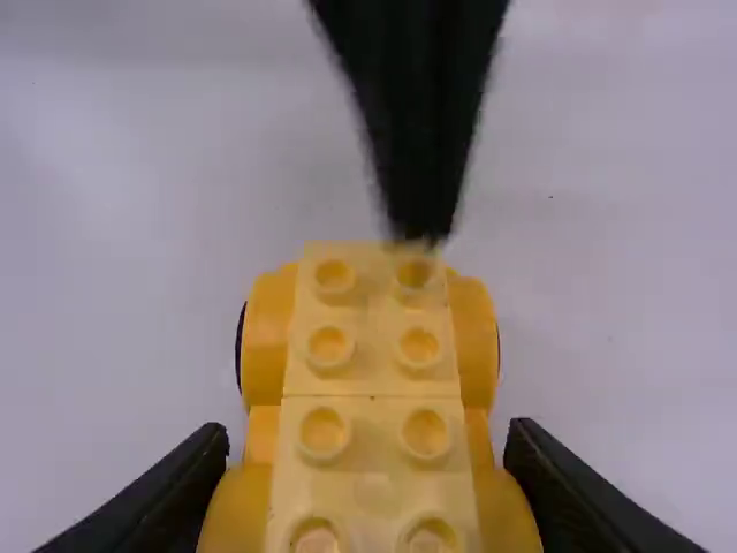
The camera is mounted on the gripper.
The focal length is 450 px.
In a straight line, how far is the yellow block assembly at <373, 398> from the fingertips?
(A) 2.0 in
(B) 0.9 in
B
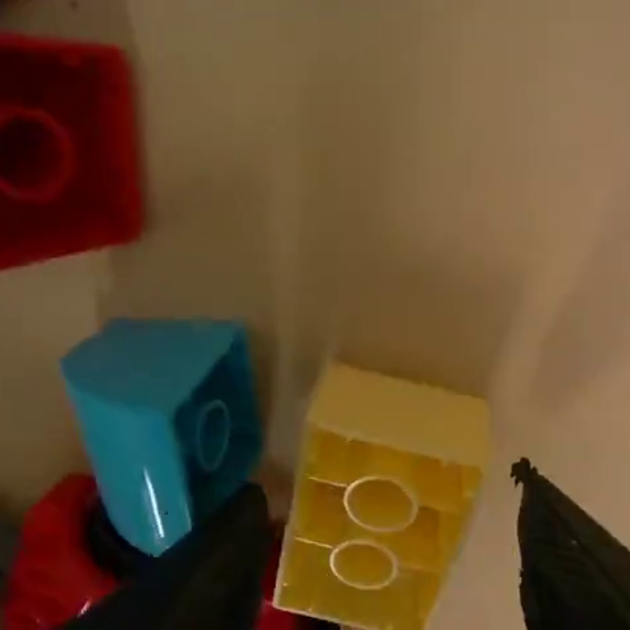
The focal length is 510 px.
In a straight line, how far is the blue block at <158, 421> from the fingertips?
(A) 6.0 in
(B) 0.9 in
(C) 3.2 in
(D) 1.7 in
D
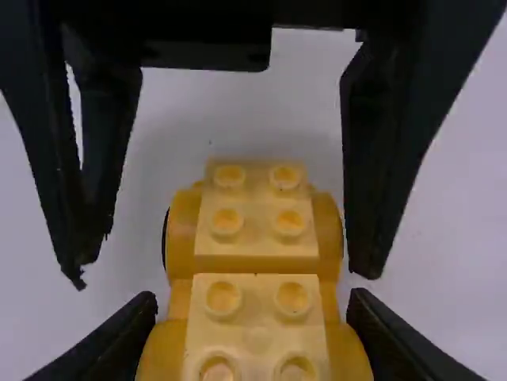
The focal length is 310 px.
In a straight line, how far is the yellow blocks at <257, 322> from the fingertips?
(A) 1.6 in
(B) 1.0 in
B
